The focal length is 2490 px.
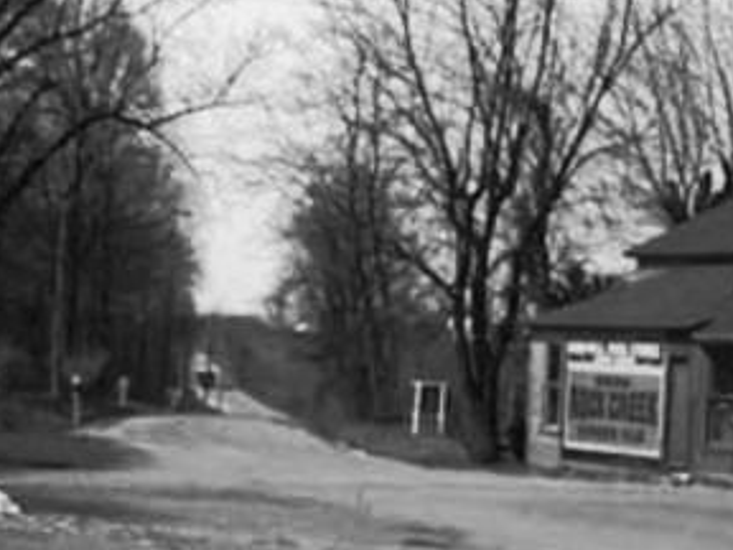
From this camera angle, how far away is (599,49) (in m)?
63.5

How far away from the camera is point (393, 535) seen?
26350mm

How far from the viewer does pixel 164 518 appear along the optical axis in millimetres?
27326

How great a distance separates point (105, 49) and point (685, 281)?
21119mm

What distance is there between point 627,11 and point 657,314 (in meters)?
12.0

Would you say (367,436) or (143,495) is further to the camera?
(367,436)

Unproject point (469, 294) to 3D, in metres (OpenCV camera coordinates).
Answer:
(2.81, 0.52, 68.08)

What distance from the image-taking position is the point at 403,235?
75354 mm

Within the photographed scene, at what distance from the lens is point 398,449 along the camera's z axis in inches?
2688

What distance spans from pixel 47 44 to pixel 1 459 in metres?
23.5

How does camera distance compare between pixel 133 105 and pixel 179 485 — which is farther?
pixel 133 105

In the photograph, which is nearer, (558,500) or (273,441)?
(558,500)

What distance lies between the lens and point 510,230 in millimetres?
73458

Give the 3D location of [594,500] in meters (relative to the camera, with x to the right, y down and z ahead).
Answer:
(3.42, 3.39, 37.38)

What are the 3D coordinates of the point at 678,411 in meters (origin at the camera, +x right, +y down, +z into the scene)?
(6.49, 2.84, 51.70)

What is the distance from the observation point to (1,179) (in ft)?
232

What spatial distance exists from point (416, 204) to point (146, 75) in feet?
26.4

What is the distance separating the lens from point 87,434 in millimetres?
58447

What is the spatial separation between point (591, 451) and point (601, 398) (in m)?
1.20

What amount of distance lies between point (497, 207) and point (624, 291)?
5686 millimetres

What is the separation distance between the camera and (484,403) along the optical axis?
6345cm
